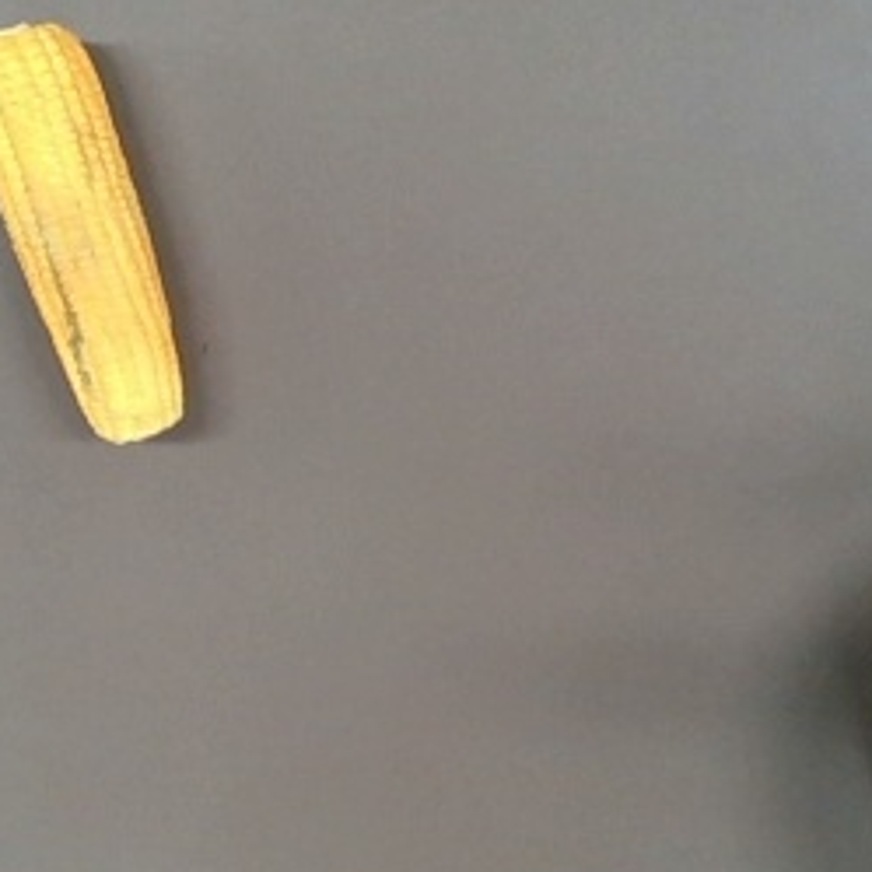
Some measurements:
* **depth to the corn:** 47.0 cm
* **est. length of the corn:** 15.2 cm
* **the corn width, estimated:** 4.7 cm
